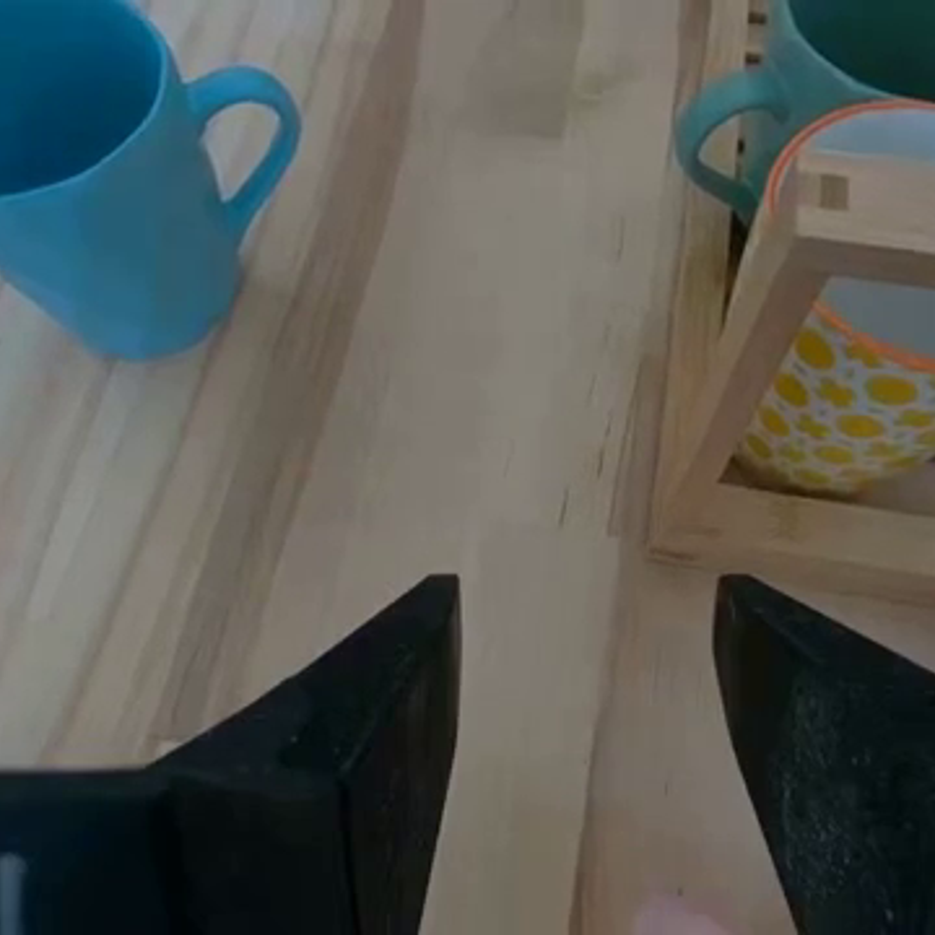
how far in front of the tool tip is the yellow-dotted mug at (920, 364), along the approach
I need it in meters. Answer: About 0.093 meters
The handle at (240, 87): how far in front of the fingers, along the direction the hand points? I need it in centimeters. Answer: About 19.4 centimeters
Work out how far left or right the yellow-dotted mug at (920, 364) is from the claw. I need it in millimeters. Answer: 80 millimeters right
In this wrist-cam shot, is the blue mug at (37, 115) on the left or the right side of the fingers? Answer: Left
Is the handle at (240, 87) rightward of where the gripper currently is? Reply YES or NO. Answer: NO
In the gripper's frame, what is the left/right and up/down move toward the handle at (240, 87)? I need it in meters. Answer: 0.101 meters left / 0.081 meters up
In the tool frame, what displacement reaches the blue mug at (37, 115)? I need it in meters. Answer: 0.179 meters left / 0.074 meters up / 0.214 meters forward
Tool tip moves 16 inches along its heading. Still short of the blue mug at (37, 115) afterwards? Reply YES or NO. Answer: NO
